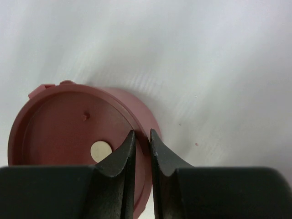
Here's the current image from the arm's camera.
Input: Lateral shift needed to align the end effector with the pale knob @ x=101, y=151? (in centimeters)
Output: left: 3.8
Input: Robot, how far are your fingertips from the lid @ x=68, y=128? (in centimeters)
Output: 7.2
